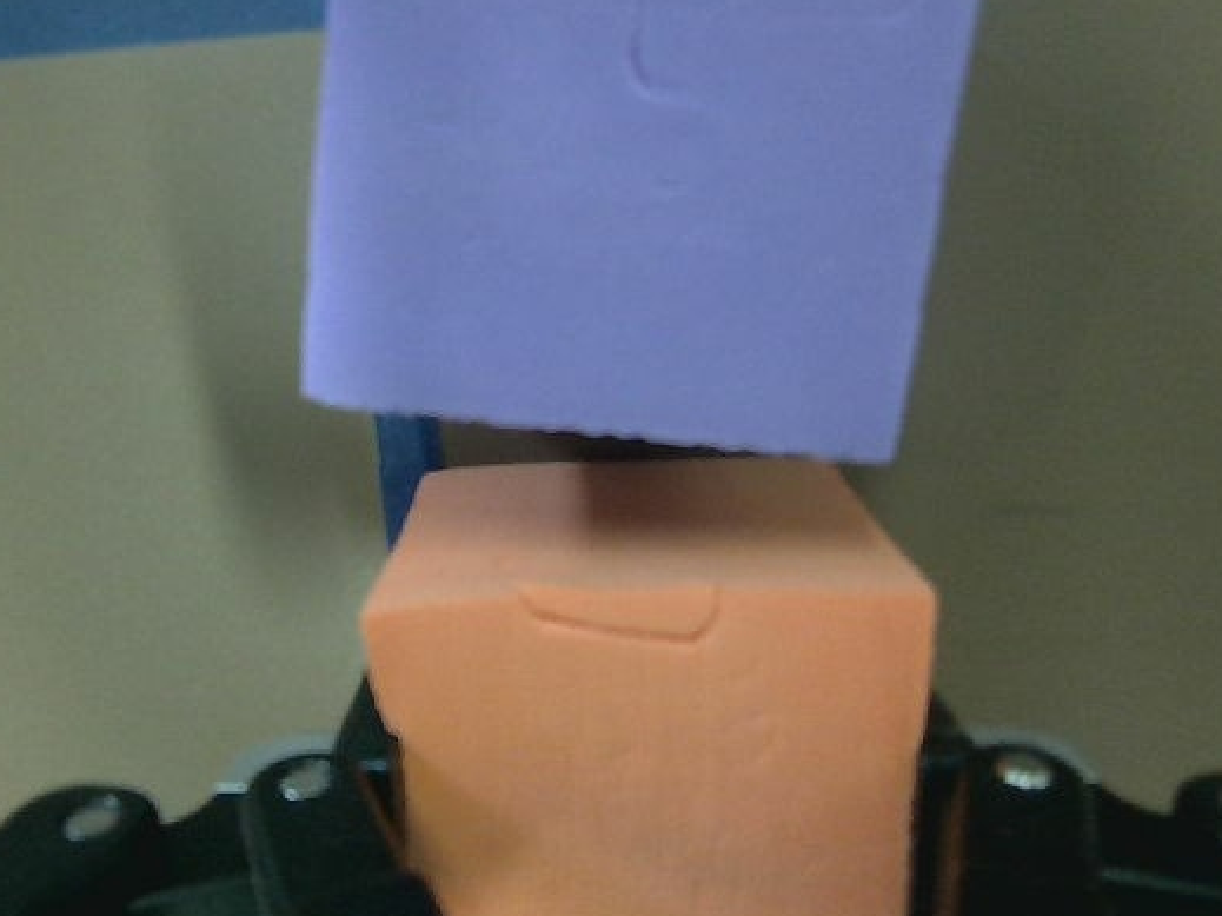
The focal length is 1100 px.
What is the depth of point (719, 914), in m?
0.120
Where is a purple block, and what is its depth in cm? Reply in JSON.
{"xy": [643, 135], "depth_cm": 10.0}
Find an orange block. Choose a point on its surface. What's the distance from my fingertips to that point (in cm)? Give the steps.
Where the fingertips would meet: at (636, 669), depth ≈ 15.9 cm
Orange block: at (648, 714), depth ≈ 11.5 cm
Ahead = object depth - fingertip depth = 11.5 - 15.9 = -4.4 cm
Right of the fingertips ≈ -0.2 cm
Down from the fingertips ≈ -0.6 cm
Total distance = √(ahead² + right² + down²) = √((-4.4)² + (-0.2)² + (-0.6)²) = 4.4 cm
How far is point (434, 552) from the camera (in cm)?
12.5
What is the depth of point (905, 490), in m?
0.170
